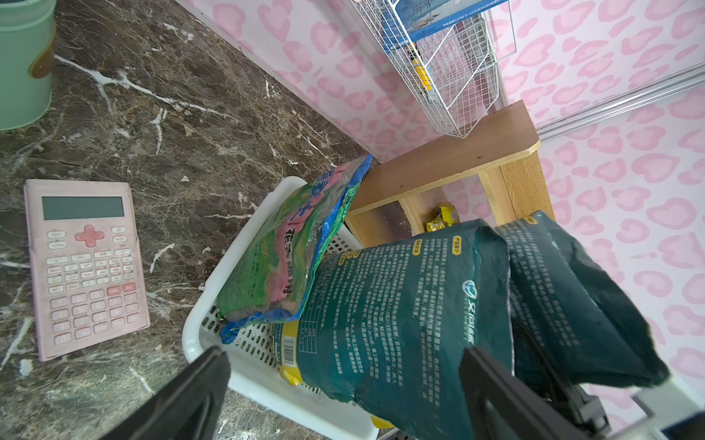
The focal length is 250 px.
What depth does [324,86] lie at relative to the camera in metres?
0.61

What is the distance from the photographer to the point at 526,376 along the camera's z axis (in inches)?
9.59

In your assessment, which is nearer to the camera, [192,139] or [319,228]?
[319,228]

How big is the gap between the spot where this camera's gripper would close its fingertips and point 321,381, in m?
0.23

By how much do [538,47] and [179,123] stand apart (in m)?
0.73

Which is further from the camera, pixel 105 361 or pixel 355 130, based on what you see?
pixel 355 130

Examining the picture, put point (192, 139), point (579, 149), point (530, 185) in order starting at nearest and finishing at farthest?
point (192, 139)
point (530, 185)
point (579, 149)

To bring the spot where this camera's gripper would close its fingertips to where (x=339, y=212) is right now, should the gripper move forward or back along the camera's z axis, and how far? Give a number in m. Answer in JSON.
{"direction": "forward", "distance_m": 0.138}

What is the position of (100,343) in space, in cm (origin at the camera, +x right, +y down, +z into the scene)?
(-25.6, 12.2, 25.9)

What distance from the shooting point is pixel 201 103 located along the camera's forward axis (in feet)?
1.33

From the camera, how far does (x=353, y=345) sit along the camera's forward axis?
254 millimetres

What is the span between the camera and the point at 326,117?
685mm

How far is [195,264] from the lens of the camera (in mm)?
343

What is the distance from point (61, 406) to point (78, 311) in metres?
0.08

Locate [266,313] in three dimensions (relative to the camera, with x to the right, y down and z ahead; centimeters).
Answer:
(-7.4, 8.4, 23.5)

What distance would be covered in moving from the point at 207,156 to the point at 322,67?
33.3 centimetres

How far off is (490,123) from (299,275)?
0.52 metres

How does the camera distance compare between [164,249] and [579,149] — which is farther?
[579,149]

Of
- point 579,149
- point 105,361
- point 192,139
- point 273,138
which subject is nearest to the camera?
point 105,361

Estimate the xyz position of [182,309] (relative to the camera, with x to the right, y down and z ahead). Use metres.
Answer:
(-0.210, 0.109, 0.320)

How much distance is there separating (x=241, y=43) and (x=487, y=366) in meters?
0.61

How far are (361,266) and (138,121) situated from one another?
34.8 centimetres

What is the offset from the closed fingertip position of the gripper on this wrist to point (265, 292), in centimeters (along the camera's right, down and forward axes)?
(-7.8, 1.8, 15.0)

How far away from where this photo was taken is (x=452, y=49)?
1.694 feet

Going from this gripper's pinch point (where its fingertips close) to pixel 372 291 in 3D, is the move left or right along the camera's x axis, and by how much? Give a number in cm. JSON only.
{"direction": "right", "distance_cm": 3.0}

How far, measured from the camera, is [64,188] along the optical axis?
254mm

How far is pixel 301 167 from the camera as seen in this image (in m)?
0.55
